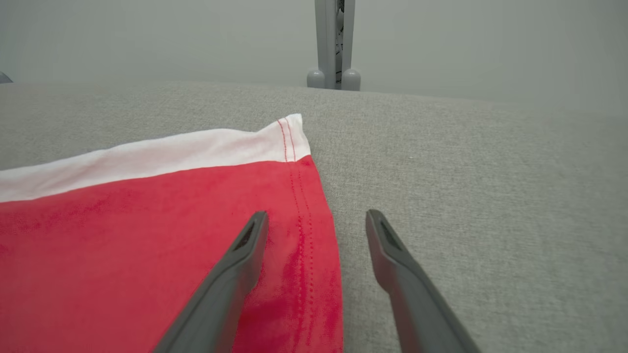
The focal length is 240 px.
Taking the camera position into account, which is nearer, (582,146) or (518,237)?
(518,237)

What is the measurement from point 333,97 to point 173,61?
0.462 m

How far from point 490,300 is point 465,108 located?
0.184 m

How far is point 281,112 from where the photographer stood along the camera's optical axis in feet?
0.782

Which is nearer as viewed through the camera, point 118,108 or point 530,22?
point 118,108

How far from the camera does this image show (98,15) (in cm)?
43.2

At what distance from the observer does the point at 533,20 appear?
35.0cm

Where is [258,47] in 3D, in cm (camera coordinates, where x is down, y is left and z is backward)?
(-29.4, 10.9, -47.0)

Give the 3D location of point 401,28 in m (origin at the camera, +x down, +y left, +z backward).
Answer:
(-0.275, -0.143, -0.387)

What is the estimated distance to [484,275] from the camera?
0.125m

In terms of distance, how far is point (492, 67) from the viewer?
0.419m

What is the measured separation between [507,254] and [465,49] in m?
0.425

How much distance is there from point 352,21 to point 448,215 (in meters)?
0.372

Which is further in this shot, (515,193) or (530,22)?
(530,22)

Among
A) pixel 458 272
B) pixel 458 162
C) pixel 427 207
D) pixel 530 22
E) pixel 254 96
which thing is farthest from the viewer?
pixel 530 22

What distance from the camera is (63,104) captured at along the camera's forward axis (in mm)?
288

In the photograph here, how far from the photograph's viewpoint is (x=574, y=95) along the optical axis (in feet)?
1.336

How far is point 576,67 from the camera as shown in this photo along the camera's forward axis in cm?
37.6

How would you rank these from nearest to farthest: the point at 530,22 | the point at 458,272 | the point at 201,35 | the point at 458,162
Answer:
the point at 458,272, the point at 458,162, the point at 530,22, the point at 201,35

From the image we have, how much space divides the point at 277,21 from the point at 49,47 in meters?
0.622

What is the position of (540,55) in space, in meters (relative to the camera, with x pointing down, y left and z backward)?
(-0.235, -0.377, -0.380)

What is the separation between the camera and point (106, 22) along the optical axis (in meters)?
0.438

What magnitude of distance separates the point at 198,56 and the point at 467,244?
589mm
